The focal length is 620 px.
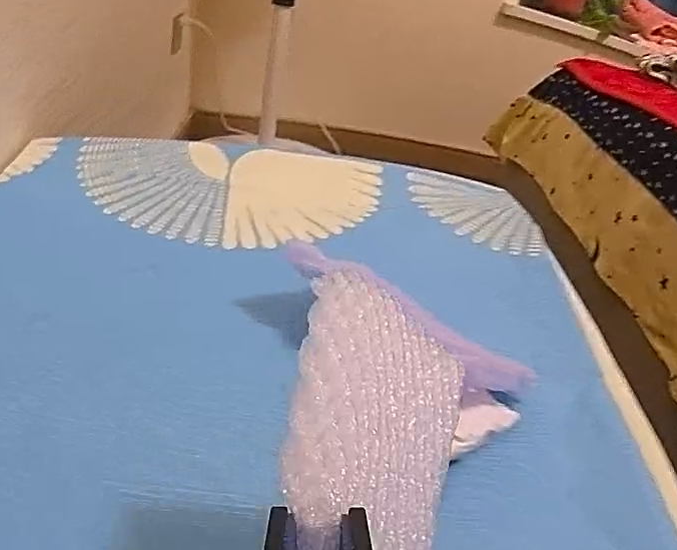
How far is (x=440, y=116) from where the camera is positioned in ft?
5.241

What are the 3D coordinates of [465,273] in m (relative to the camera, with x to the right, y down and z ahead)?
(0.091, -0.002, 0.439)

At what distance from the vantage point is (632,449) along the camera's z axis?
302 millimetres

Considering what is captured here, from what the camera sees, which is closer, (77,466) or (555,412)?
(77,466)

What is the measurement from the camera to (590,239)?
2.765 feet

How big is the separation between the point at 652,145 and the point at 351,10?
92.0 centimetres

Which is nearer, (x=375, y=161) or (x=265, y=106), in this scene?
(x=375, y=161)

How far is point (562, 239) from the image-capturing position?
0.938 meters

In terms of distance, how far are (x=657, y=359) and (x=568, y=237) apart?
0.314 m

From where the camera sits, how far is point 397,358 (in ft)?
0.530

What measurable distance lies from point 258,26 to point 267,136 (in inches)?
12.52

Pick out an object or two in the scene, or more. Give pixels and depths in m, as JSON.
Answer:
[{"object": "white foam netting", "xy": [371, 409], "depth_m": 0.146}]

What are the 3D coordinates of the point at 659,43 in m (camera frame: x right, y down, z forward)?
(0.933, -0.714, 1.559)

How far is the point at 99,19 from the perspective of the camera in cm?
69.3

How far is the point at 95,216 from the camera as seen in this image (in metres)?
0.436

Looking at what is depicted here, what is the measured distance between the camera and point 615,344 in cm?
74.8

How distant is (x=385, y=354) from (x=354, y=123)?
4.874 ft

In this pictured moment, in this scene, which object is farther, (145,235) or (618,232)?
(618,232)
